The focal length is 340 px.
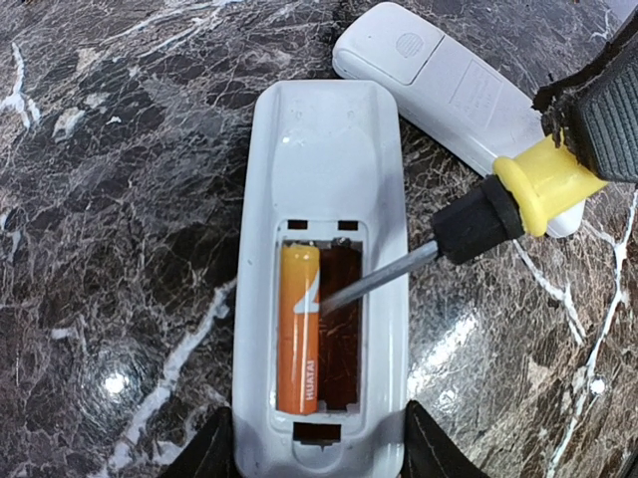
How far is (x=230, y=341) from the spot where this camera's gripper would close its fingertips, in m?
0.037

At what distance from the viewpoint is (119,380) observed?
93 millimetres

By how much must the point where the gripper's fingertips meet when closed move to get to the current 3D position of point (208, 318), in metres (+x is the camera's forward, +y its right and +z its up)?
(0.011, -0.035, 0.029)

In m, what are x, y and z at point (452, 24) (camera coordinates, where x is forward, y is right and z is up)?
(0.160, 0.083, 0.126)

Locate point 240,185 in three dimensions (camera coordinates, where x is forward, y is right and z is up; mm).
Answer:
(115, -24, 19)

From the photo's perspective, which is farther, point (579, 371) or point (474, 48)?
point (474, 48)

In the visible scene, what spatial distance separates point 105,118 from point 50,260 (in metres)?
0.058

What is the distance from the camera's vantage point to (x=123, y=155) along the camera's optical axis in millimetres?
110

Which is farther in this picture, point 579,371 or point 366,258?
point 579,371

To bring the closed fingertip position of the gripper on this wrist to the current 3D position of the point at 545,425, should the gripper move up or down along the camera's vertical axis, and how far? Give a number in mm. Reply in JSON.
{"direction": "down", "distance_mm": 30}

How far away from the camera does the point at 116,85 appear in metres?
0.116

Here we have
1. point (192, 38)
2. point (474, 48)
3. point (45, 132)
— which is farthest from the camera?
point (474, 48)

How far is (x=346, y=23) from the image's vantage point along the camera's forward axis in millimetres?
144

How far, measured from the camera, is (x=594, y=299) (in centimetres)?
13.4

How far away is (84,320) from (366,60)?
0.453 feet

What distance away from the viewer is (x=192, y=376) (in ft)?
0.321

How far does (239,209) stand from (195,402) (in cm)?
6.5

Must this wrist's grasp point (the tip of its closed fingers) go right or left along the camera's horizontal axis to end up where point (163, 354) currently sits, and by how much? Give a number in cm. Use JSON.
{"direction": "left", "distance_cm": 4.9}

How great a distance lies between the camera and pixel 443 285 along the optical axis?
119 millimetres

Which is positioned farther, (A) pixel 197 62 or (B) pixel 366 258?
(A) pixel 197 62

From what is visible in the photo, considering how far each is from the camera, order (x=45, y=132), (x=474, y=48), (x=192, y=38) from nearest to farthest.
(x=45, y=132) → (x=192, y=38) → (x=474, y=48)

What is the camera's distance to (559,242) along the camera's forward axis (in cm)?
13.6

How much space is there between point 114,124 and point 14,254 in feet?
0.207

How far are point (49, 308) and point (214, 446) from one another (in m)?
0.075

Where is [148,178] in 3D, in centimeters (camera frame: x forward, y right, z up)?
(11.0, -5.7, 2.2)

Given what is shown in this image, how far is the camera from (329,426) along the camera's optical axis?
0.262 feet

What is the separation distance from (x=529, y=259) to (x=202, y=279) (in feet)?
0.438
